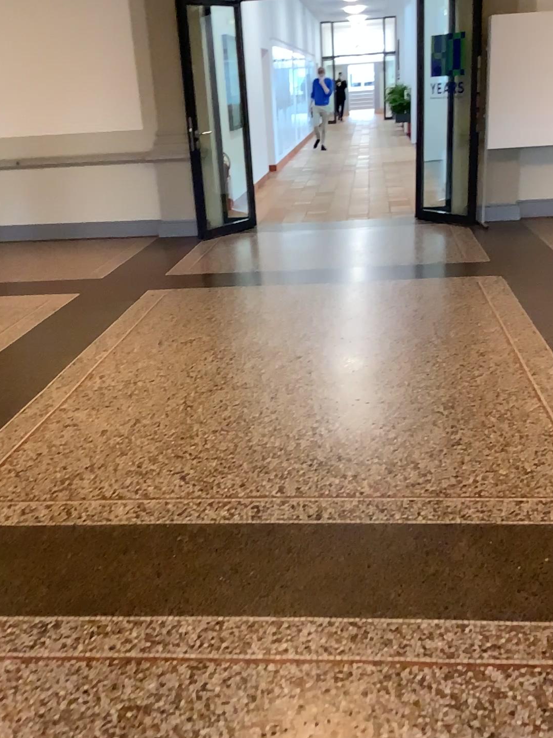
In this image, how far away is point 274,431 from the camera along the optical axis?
3.62m

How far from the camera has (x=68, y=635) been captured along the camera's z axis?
2305 mm

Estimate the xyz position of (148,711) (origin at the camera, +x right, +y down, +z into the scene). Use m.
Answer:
(-0.32, 0.85, 2.01)

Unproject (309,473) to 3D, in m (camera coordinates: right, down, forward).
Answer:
(0.13, 0.41, 3.21)

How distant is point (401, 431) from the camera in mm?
3541

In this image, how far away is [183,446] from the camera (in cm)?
352

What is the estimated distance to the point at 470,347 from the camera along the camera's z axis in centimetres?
450

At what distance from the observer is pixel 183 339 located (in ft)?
16.4

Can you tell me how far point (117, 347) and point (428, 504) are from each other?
258 cm

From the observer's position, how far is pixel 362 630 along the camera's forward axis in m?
2.25

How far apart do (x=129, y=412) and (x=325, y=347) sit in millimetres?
1275

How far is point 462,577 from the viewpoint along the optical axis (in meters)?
2.47

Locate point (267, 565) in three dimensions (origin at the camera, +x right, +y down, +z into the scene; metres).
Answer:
(-0.03, 0.63, 2.59)

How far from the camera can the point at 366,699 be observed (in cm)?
200

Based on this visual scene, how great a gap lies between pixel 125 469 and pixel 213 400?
798 millimetres

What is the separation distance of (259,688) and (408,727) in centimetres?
39
